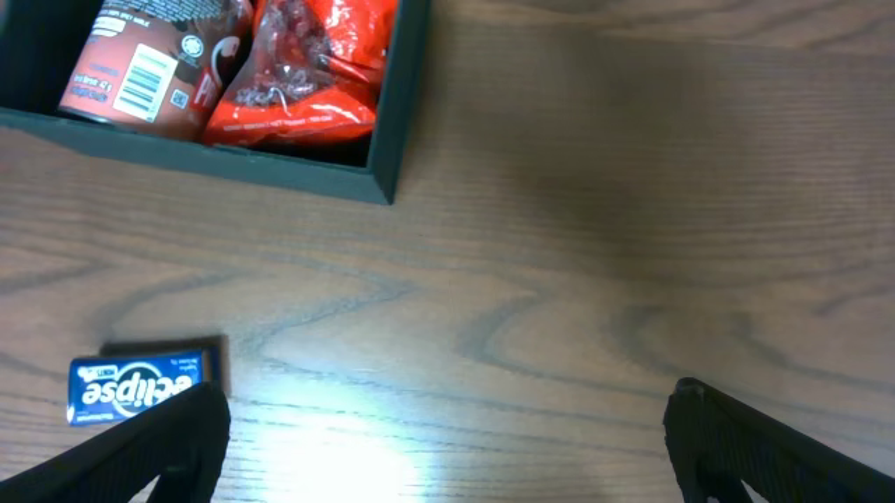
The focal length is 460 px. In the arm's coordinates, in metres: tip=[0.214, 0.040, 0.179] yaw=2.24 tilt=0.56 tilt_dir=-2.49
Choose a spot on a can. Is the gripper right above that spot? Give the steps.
Can: pixel (157, 67)
Where the gripper would land: (441, 345)
Offset right in the picture ≈ -0.150 m
Offset up in the picture ≈ 0.147 m
Picture right, in the arm's axes = (cos(yaw), sin(yaw)) = (cos(2.24), sin(2.24)) = (-0.620, 0.784)
Picture up, in the arm's axes = (-sin(yaw), cos(yaw)) = (-0.784, -0.620)
Move = offset right · picture right + offset up · picture up = -0.150 · (-0.620, 0.784) + 0.147 · (-0.784, -0.620) = (-0.022, -0.209) m
Target = tip + move = (0.214, 0.040) + (-0.022, -0.209) = (0.192, -0.169) m
Length of the move = √((-0.022)² + (-0.209)²) = 0.210 m
Lined up (within 0.02 m)? 0.210 ≥ 0.02, so no
